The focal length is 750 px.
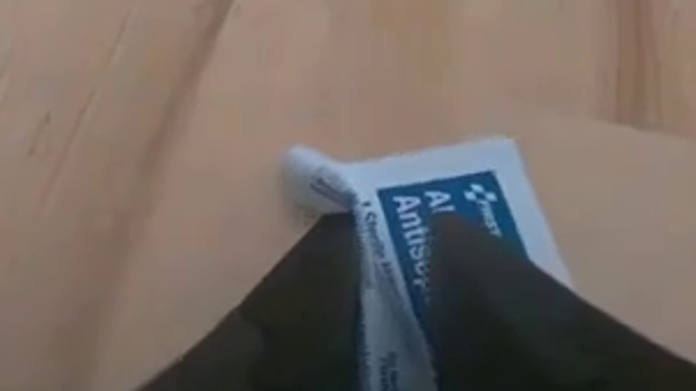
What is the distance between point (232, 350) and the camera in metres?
0.066

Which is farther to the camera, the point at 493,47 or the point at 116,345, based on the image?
the point at 493,47

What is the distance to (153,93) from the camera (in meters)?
0.125

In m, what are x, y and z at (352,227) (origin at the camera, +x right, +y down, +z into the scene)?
(0.000, 0.004, 0.099)

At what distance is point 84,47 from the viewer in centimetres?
12.8

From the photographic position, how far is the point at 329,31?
134 mm

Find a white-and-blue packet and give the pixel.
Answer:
[465,209]

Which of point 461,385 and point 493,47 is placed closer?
point 461,385

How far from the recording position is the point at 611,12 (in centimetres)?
14.2

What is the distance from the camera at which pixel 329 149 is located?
0.123m

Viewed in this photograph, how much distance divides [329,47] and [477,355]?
68mm

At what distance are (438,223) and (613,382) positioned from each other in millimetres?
41

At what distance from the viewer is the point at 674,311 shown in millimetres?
115

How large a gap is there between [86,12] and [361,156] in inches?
2.25

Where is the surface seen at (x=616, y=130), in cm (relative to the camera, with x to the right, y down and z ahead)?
(4.6, -1.1, 12.9)

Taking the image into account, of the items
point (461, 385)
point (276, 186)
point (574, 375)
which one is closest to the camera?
point (574, 375)

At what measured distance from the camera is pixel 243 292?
110 millimetres

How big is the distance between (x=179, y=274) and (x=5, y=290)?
0.081ft
